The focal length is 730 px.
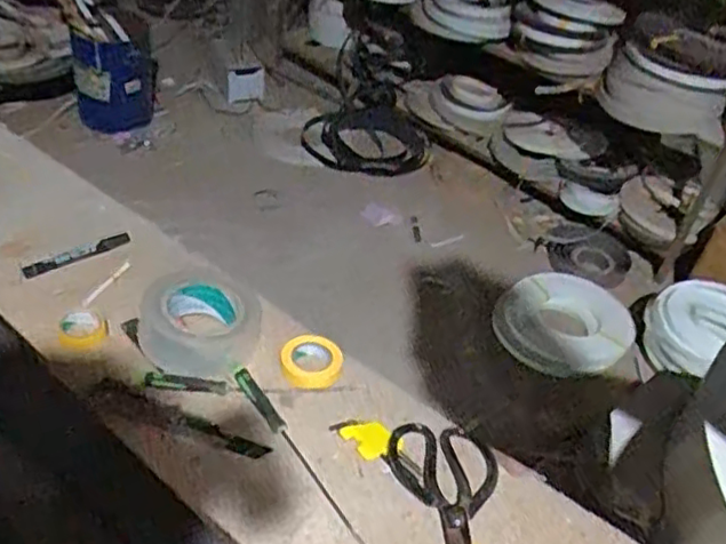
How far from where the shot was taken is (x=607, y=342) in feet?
7.240

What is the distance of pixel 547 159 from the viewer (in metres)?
2.670

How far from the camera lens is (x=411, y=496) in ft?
2.206

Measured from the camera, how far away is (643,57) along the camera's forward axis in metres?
2.301

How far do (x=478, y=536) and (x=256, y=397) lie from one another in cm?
25.5

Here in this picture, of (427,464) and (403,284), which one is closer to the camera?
(427,464)

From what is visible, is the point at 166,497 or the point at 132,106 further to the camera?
the point at 132,106

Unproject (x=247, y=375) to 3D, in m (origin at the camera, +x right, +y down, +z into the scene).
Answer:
(-0.118, 0.106, 0.746)

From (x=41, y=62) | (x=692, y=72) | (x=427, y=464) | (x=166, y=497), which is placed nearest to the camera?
(x=166, y=497)

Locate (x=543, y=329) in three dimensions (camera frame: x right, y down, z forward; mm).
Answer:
(567, 181, 2284)

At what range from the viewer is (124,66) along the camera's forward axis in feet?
8.353

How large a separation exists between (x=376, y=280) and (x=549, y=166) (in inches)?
31.06

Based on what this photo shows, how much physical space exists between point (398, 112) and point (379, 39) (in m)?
0.287

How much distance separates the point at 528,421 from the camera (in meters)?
2.014

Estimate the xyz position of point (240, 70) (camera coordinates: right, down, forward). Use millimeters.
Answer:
(-470, -776, 2800)

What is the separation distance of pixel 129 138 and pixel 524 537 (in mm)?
2347

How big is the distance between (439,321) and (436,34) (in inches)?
39.30

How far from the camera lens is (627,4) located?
7.290ft

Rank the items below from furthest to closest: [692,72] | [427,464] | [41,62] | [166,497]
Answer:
[41,62] → [692,72] → [427,464] → [166,497]

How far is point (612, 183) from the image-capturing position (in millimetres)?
2556

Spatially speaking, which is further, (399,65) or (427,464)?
(399,65)

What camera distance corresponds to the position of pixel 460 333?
2.302 m

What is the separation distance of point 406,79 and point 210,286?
82.26 inches
